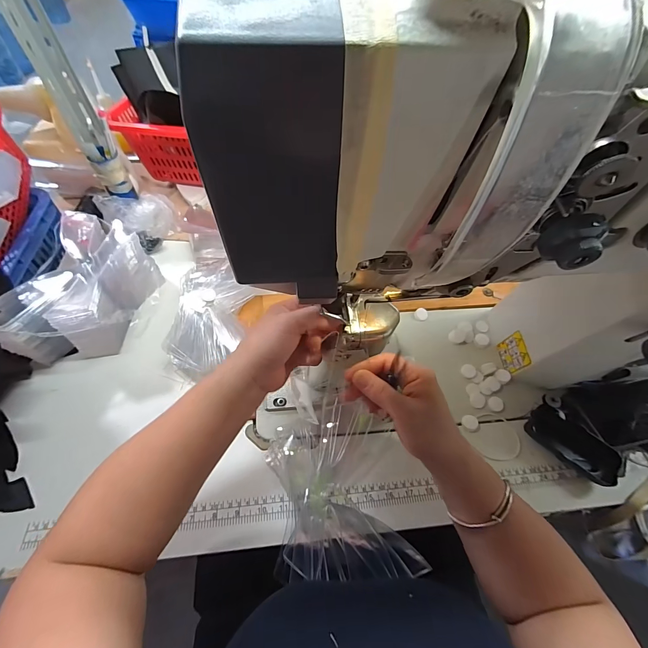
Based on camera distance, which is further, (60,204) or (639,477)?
(60,204)

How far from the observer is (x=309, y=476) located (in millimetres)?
394

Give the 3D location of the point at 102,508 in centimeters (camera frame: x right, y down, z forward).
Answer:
(-16.9, 14.1, 25.1)

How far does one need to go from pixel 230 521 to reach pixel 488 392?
0.379 meters

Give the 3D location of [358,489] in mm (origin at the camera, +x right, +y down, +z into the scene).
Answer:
(42, 203, 403)

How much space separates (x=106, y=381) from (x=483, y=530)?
501 mm

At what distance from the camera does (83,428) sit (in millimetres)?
430

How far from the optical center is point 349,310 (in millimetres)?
319

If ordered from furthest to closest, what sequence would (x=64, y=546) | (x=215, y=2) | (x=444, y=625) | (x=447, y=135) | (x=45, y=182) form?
(x=45, y=182) → (x=444, y=625) → (x=64, y=546) → (x=447, y=135) → (x=215, y=2)

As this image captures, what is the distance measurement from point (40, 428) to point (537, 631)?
1.902ft

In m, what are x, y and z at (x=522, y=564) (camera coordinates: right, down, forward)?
(0.176, 0.214, 0.291)

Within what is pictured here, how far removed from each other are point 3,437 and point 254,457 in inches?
11.93

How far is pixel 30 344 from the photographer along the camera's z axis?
41.9cm

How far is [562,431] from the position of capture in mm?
444

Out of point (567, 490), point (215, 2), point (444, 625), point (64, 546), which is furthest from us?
point (567, 490)

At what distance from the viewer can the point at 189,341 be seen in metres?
0.451

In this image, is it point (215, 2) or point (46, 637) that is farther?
point (46, 637)

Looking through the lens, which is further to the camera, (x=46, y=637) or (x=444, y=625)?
(x=444, y=625)

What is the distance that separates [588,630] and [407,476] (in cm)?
19.2

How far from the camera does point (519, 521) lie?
0.293m

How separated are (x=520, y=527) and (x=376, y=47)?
0.363 m

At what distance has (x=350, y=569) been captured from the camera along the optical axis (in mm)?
357

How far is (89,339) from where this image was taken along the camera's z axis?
46.0 centimetres
